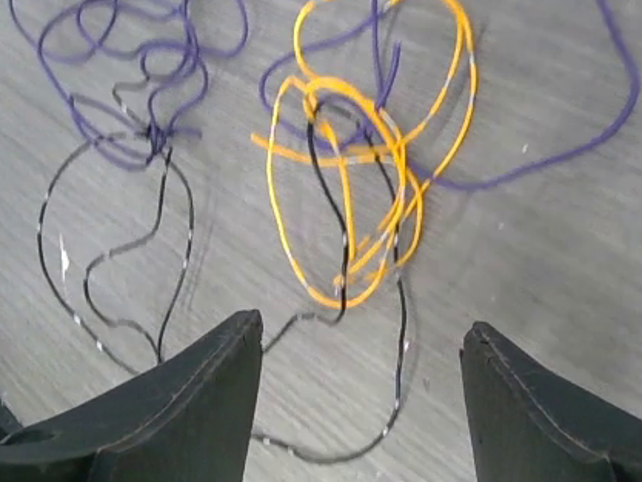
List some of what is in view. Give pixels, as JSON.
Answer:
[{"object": "orange cable", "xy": [347, 193]}, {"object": "black cable", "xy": [122, 261]}]

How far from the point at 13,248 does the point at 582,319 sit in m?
0.30

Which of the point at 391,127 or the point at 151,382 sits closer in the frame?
the point at 151,382

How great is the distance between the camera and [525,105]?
18.7 centimetres

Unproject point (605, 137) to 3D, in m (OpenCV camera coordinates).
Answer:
(0.085, -0.031, 0.173)

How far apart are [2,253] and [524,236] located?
0.29m

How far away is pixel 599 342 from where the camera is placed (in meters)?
0.17

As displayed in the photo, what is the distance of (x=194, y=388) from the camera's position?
99 millimetres

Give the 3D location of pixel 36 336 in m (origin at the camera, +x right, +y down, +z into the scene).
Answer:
(-0.152, 0.051, 0.334)

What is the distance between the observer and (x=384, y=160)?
0.21 meters

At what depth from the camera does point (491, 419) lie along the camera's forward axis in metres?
0.11

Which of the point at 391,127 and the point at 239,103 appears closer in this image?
the point at 391,127

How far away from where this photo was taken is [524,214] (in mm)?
187

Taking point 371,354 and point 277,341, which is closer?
point 371,354

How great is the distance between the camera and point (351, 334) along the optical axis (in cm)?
22.3

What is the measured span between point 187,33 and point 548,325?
0.641 feet

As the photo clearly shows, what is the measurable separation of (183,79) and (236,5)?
40 millimetres

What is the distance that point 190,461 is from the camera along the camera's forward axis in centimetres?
9.6
